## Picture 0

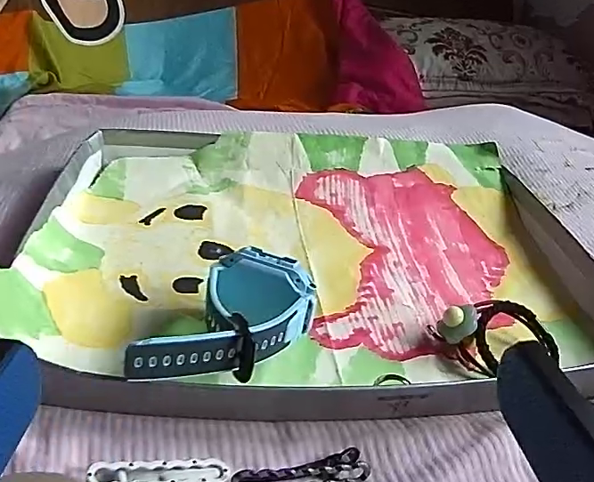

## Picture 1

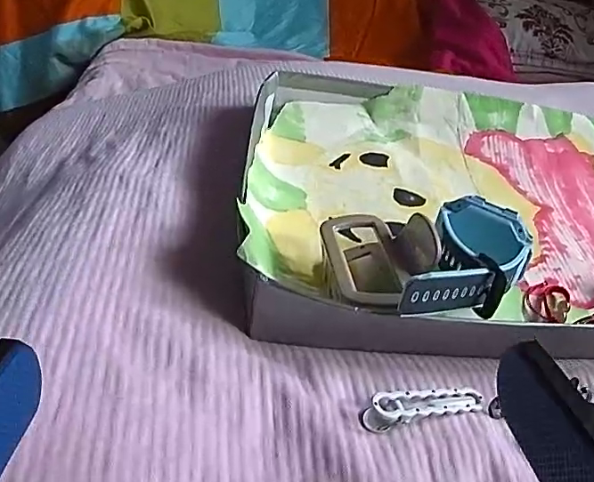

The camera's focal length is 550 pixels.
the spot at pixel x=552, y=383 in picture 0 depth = 0.09 meters
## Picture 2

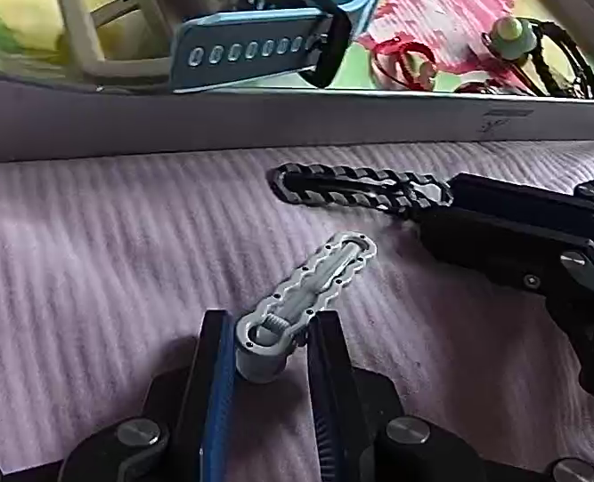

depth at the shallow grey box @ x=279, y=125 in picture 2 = 0.16 meters
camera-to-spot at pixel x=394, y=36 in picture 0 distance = 1.23 meters
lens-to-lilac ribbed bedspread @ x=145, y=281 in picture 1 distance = 0.24 meters
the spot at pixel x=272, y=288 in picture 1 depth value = 0.22 meters
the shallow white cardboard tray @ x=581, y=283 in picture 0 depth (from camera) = 0.34 meters
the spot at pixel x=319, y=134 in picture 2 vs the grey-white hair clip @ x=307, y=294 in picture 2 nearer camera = the grey-white hair clip @ x=307, y=294 in picture 2
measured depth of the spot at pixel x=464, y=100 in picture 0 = 1.20 meters
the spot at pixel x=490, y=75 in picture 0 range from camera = 1.20 meters
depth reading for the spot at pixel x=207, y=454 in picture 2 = 0.08 meters
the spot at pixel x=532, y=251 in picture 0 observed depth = 0.39 meters
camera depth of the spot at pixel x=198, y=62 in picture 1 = 1.00 meters
